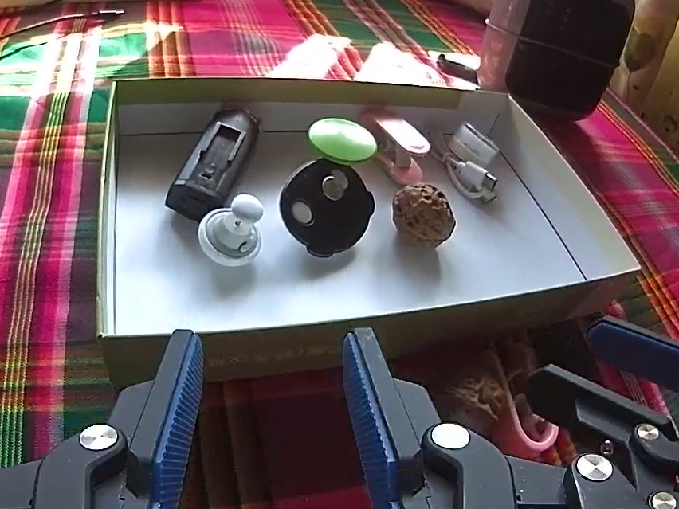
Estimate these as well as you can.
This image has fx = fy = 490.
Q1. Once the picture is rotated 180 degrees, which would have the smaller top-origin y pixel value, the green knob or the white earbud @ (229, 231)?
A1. the white earbud

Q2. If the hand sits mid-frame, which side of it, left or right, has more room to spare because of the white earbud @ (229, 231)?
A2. right

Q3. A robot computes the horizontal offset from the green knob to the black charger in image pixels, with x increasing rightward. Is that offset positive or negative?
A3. negative

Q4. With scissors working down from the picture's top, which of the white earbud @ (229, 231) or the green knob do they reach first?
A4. the green knob

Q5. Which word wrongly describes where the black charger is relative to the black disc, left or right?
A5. right

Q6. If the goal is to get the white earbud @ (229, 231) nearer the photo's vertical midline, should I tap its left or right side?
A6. left

